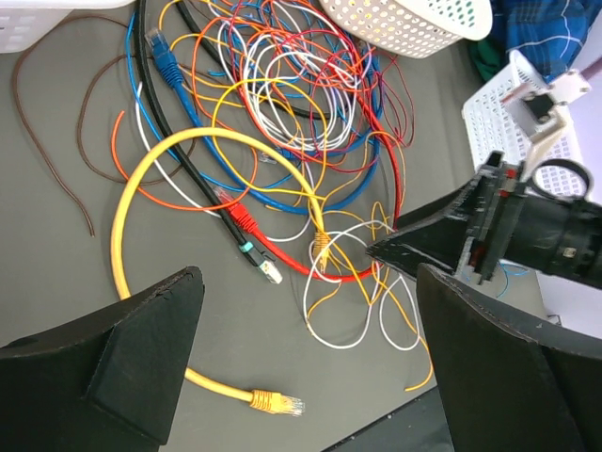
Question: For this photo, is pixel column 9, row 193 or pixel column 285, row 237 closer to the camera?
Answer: pixel column 9, row 193

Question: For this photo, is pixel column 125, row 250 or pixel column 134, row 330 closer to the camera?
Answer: pixel column 134, row 330

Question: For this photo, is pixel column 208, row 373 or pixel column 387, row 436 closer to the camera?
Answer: pixel column 208, row 373

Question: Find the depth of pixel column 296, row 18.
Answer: ~39.4 centimeters

